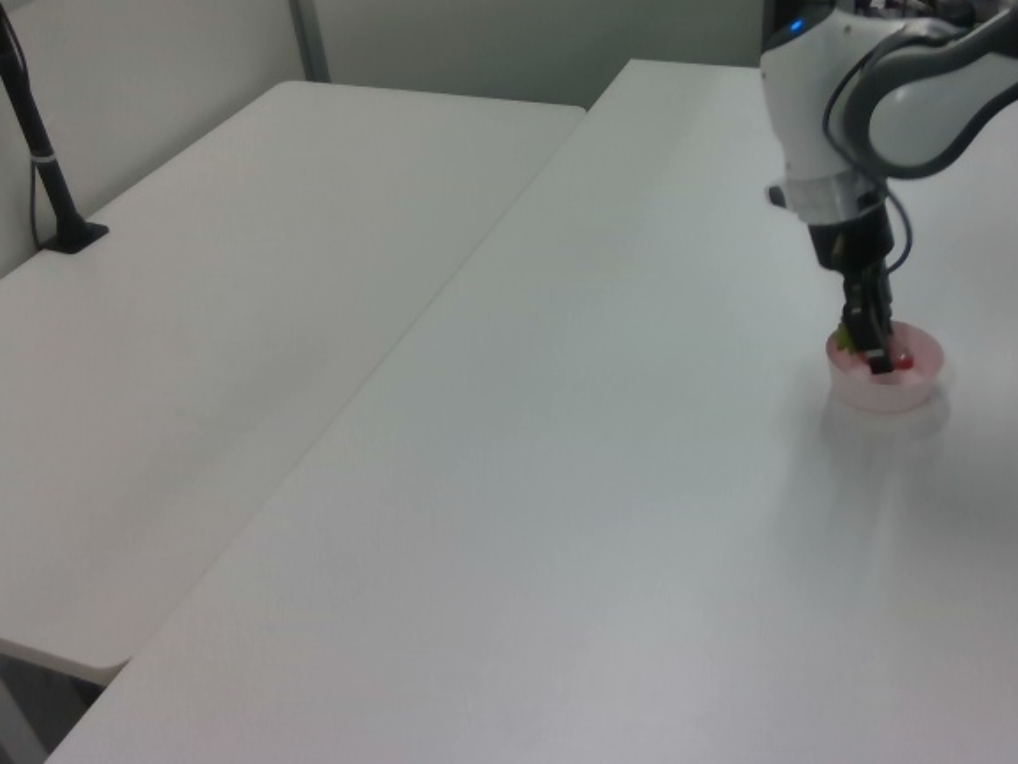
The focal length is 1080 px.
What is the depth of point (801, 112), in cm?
95.0
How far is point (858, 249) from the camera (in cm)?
101.0
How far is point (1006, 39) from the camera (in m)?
0.809
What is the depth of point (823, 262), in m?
1.040
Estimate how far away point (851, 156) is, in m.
0.966
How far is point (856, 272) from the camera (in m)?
1.021
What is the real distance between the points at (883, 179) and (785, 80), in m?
0.137
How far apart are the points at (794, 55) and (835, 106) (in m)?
0.058
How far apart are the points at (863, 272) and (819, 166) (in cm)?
11.7
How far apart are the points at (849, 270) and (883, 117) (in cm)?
20.6
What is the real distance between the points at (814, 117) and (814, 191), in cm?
7.1
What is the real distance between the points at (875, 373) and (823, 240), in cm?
15.4
